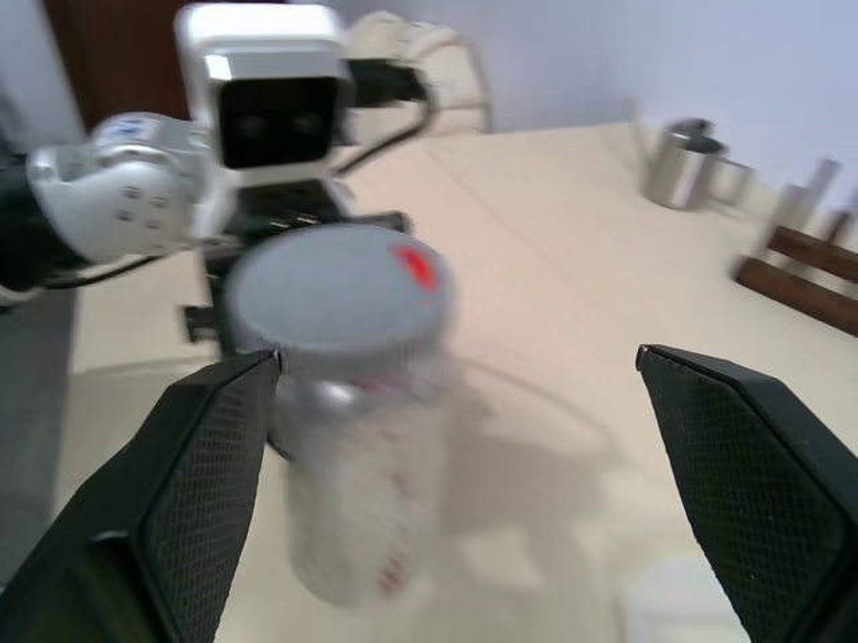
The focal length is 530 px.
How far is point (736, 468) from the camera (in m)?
0.073
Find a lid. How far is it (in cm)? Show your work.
Position in the image: (350, 298)
Edges: (227, 302), (451, 302)
Size in the image = 451 - 227 = 224 px
True size ≈ 5.1 cm
Distance from the camera = focal length × true size / size in the image = 530 × 5.1 / 224 = 12.1 cm
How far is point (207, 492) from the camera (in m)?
0.069
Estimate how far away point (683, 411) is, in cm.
8.8
